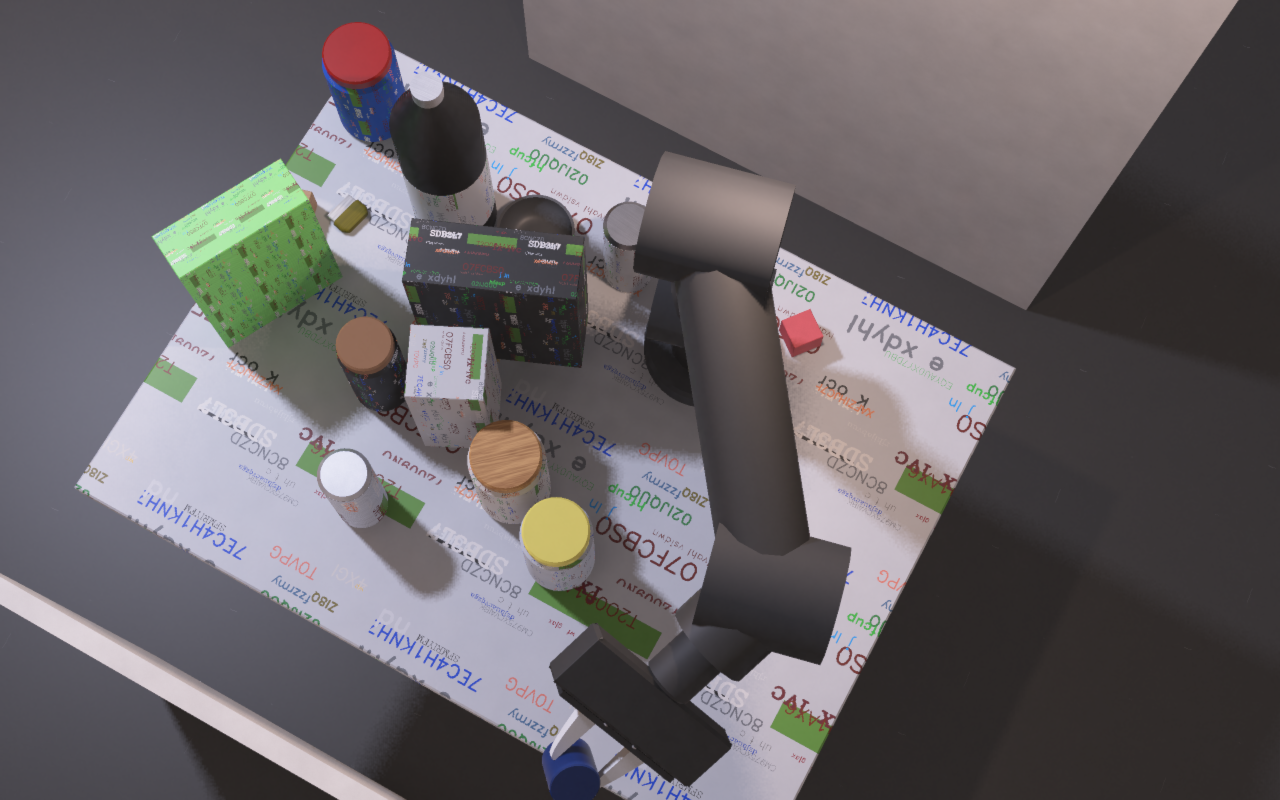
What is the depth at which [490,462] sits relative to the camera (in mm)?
1692

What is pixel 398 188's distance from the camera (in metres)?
1.928

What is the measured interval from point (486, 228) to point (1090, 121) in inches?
29.21

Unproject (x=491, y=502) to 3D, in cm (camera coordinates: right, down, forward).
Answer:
(-14.6, 10.1, 173.9)

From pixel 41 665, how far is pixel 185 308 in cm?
53.4

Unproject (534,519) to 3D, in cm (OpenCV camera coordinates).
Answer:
(-10.1, 11.4, 168.9)

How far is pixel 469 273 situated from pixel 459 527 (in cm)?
29.8

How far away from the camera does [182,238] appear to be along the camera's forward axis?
66.03 inches

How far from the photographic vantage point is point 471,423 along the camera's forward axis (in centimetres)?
175.0

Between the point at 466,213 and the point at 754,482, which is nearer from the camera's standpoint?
the point at 754,482

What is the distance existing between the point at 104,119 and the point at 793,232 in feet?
3.376

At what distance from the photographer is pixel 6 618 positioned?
240.3 cm

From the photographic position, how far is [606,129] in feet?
8.565

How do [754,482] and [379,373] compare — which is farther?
[379,373]

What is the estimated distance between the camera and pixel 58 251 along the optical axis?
8.362 feet

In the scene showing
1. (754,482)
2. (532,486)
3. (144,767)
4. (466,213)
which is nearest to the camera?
(754,482)

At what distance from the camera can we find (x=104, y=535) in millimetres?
2436
